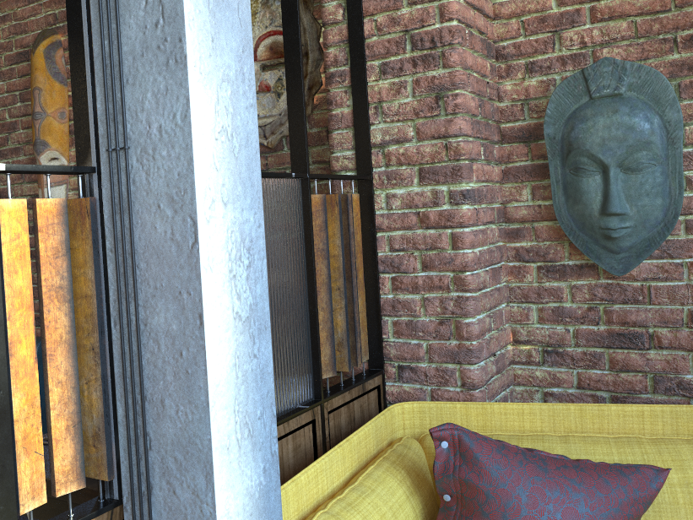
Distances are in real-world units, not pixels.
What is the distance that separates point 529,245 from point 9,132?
259cm

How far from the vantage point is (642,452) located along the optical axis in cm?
198

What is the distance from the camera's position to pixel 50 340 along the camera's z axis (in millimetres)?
1198

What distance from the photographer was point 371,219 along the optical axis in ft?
7.53

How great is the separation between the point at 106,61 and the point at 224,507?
78 cm

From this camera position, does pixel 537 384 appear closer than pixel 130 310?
No

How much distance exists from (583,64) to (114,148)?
1624 millimetres

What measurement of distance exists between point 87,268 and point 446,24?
1.35m

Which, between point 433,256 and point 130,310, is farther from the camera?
point 433,256

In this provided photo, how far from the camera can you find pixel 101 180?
49.6 inches

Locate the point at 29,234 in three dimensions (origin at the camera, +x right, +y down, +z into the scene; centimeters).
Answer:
(-157, -13, 354)

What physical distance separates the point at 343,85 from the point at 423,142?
32cm

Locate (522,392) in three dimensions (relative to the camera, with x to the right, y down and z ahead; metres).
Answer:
(0.56, 0.43, 2.51)

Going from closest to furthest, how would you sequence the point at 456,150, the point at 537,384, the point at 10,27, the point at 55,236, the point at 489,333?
1. the point at 55,236
2. the point at 456,150
3. the point at 489,333
4. the point at 537,384
5. the point at 10,27

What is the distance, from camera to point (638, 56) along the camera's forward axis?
228 cm

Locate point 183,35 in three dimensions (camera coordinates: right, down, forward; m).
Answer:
(-0.26, -0.36, 1.15)

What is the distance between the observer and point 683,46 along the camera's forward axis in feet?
7.30

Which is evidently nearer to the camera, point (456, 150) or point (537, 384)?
point (456, 150)

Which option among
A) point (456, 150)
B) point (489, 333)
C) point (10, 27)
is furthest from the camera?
point (10, 27)

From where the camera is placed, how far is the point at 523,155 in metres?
2.45

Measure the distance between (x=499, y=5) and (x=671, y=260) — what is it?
94cm

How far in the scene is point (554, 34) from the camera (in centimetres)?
238

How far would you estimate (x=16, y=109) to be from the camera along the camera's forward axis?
3.52 meters
